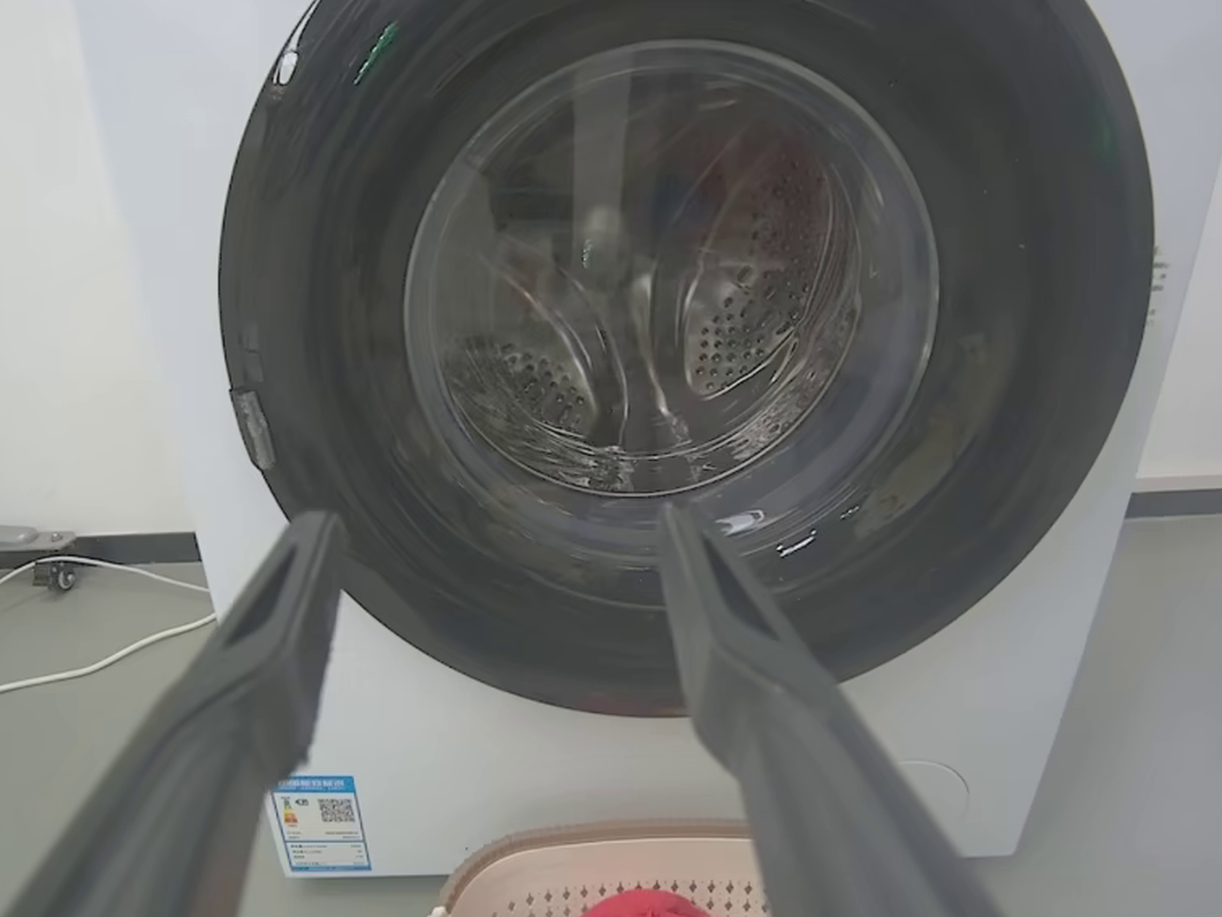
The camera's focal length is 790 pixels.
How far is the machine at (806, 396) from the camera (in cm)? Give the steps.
Physical span ≈ 59.5 cm
Edge pixels: (168, 396), (1154, 396)
Apparent span = 1154 - 168 = 986 px
Distance from the camera = focal length * physical span / apparent span = 790 * 59.5 / 986 = 47.7 cm
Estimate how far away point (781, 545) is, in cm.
49.9
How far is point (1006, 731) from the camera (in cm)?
58.3
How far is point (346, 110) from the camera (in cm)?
38.5
